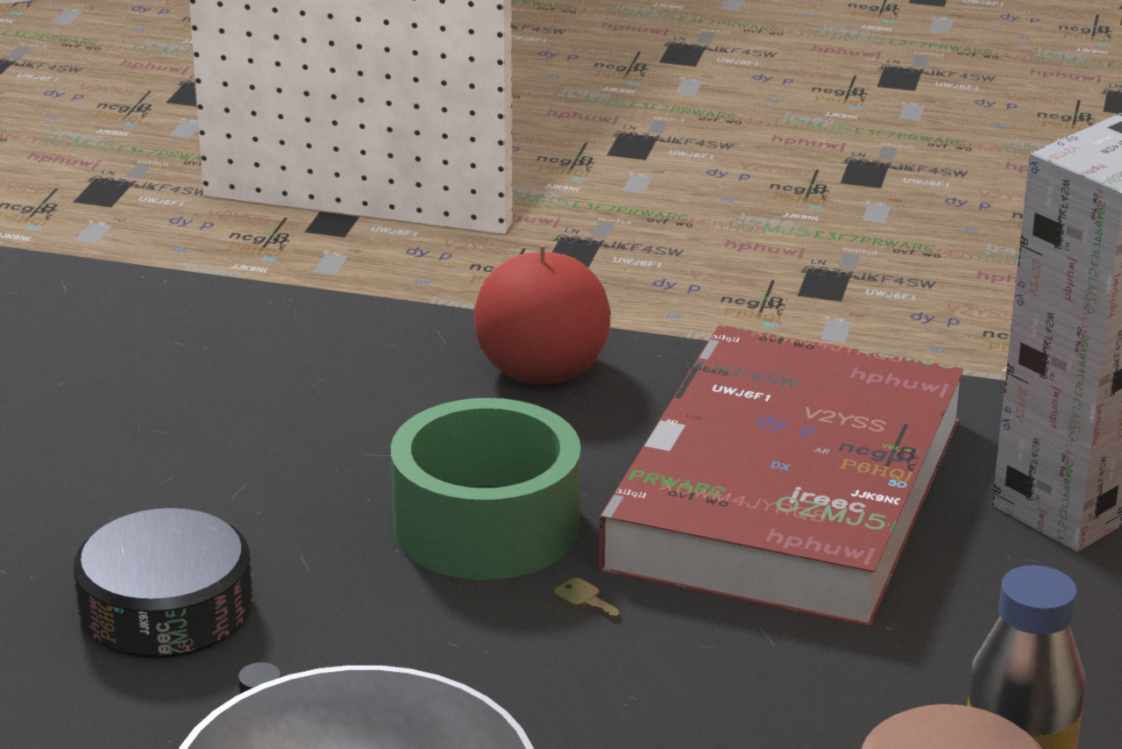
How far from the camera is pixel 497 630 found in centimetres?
127.2

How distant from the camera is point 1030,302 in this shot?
1.30 meters

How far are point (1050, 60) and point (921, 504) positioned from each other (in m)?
2.83

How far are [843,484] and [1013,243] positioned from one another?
229.1 centimetres

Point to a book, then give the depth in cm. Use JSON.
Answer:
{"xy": [784, 474], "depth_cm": 133.2}

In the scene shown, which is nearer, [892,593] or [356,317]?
[892,593]

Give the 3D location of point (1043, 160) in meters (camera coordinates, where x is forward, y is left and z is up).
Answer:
(1.258, -0.232, 0.103)

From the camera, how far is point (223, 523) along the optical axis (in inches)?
50.73

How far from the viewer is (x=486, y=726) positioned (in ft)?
3.74

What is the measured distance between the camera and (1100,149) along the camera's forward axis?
1266 millimetres

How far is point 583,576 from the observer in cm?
131.2

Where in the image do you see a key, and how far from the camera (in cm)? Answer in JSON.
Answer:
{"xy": [583, 597], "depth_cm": 129.0}

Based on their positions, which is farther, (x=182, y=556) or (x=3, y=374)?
(x=3, y=374)

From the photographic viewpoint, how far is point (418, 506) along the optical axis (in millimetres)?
1302

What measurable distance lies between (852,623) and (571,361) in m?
0.25

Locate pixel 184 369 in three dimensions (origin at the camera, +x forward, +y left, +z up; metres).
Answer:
(1.485, 0.214, 0.003)

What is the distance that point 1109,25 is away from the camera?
13.780 feet

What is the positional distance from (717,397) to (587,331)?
0.09 metres

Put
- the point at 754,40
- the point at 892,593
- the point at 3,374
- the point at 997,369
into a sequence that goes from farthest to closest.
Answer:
1. the point at 754,40
2. the point at 997,369
3. the point at 3,374
4. the point at 892,593
